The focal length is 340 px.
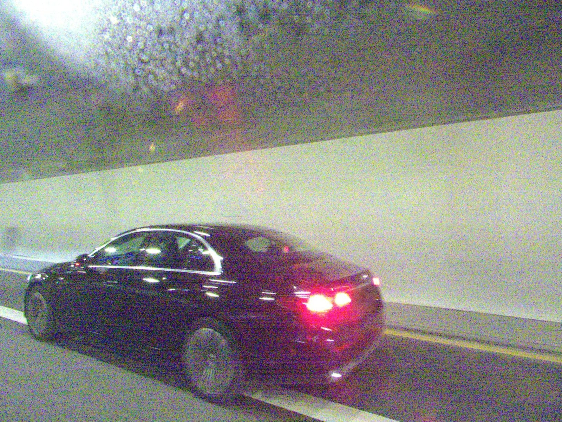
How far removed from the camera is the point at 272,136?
7.48 metres

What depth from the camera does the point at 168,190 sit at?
31.3 ft

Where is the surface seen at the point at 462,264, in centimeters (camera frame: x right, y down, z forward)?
(302, 87, 579)

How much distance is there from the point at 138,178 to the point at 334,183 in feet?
19.9

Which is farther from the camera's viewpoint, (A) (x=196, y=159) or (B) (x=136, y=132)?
(B) (x=136, y=132)

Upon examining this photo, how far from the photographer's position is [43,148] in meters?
11.9

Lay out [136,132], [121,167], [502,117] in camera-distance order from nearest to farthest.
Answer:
[502,117]
[136,132]
[121,167]

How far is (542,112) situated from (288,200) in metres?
4.58

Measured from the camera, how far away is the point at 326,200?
7.16 metres

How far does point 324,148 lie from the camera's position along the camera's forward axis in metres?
6.99

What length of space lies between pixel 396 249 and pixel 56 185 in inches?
476

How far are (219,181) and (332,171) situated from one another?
3018 mm

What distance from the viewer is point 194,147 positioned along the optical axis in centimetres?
864

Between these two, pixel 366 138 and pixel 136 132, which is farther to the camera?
pixel 136 132

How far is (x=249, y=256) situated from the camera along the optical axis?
2.81 metres

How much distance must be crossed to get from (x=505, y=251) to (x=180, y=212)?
742 cm

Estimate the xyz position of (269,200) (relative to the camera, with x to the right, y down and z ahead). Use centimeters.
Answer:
(-26, -22, 788)

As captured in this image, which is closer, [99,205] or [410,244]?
[410,244]

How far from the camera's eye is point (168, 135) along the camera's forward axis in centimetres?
890

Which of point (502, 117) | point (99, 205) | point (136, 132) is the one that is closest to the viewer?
point (502, 117)

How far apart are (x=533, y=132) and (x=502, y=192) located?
0.95 metres

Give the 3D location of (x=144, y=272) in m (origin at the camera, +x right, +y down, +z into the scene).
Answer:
(-1.36, 0.59, 3.40)

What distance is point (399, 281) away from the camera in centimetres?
623
